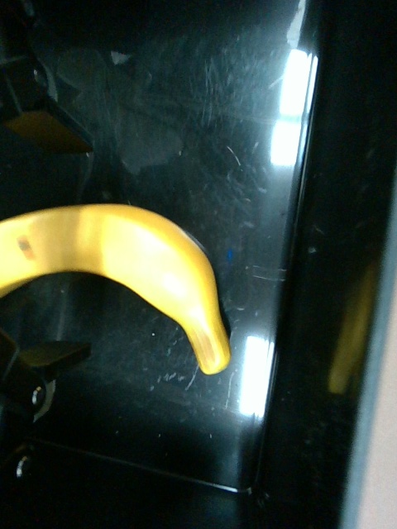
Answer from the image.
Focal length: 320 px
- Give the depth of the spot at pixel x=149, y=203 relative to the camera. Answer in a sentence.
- Relative to the camera, the spot at pixel x=149, y=203 sits at a depth of 18.1 cm.
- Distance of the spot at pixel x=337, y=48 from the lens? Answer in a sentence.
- The spot at pixel x=337, y=48 has a depth from the camera of 14.6 cm.
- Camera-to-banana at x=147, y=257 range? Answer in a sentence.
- The banana at x=147, y=257 lies at roughly 14.5 cm from the camera.
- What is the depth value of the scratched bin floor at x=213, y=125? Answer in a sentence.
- From the viewpoint of this photo, the scratched bin floor at x=213, y=125 is 17.6 cm away.
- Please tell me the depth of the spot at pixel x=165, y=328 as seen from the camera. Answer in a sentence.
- The estimated depth of the spot at pixel x=165, y=328 from the camera is 18.0 cm.
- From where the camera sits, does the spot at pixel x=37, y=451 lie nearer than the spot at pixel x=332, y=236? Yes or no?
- No.
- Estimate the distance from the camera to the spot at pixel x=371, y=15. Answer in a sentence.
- The spot at pixel x=371, y=15 lies at roughly 10.9 cm from the camera.
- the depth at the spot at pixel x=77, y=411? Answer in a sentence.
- The distance between the camera and the spot at pixel x=77, y=411 comes out to 18.8 cm.
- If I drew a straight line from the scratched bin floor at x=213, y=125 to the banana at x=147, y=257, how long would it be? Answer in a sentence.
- The scratched bin floor at x=213, y=125 and the banana at x=147, y=257 are 8.6 cm apart.
